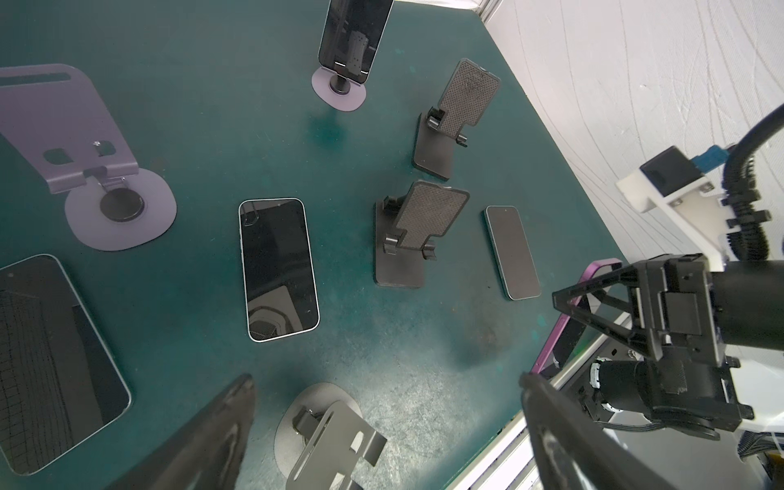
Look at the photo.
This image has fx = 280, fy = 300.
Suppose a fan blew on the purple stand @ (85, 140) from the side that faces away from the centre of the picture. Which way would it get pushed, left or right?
right
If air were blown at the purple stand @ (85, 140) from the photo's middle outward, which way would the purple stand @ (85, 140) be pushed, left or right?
left
